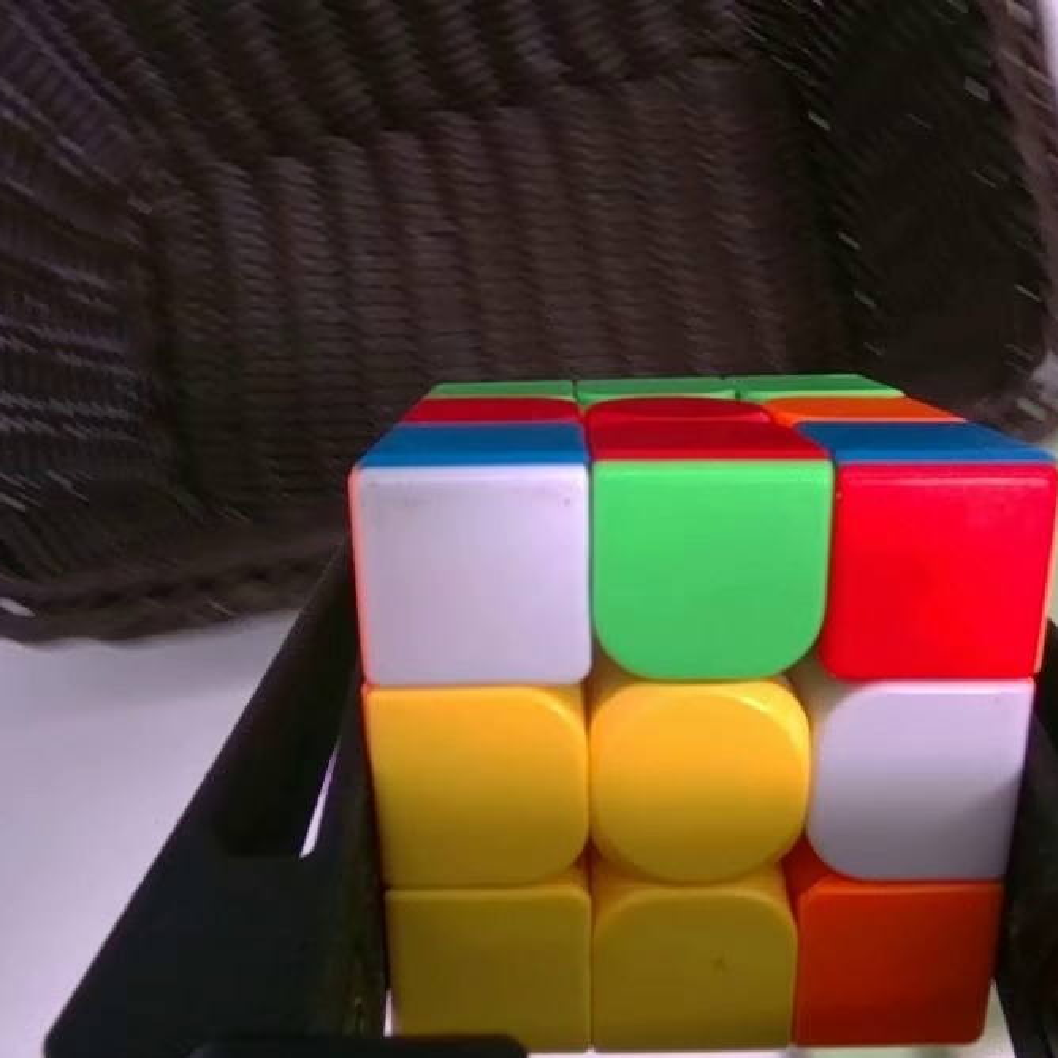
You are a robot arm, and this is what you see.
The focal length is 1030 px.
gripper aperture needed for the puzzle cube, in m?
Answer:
0.020 metres
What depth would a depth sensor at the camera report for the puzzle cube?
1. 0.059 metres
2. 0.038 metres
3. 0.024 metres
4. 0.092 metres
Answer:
4.
